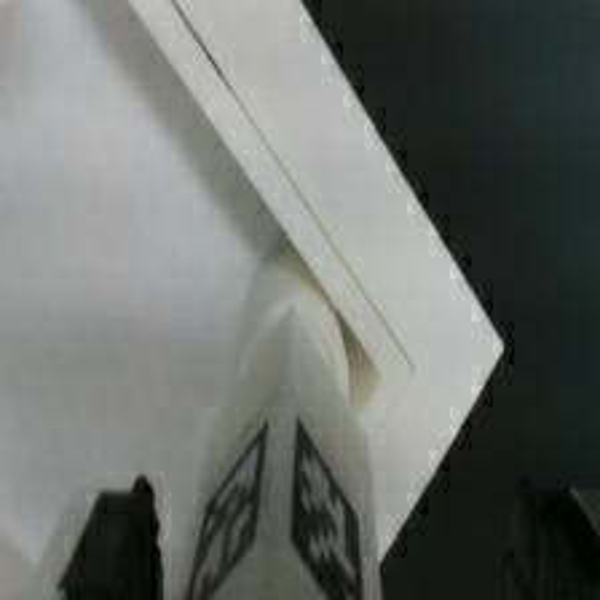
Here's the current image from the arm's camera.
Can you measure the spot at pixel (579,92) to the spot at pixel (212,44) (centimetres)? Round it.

Approx. 12 centimetres

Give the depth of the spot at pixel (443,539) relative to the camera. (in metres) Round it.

Approx. 0.18 metres

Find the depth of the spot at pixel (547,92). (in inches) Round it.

Approx. 6 inches

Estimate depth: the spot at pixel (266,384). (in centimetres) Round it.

Approx. 10 centimetres

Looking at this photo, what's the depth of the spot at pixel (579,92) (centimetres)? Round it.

Approx. 15 centimetres

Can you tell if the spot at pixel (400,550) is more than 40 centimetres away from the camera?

No

